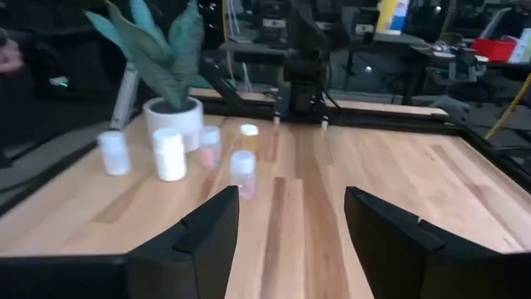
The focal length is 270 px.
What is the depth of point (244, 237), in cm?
31.2
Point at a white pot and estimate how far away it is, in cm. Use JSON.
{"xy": [187, 120], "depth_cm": 44.3}
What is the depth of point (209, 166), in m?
0.433
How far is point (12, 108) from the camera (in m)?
0.590
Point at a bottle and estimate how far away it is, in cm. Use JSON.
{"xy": [168, 146], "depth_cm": 37.1}
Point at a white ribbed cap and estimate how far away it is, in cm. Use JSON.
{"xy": [247, 129], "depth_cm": 43.1}
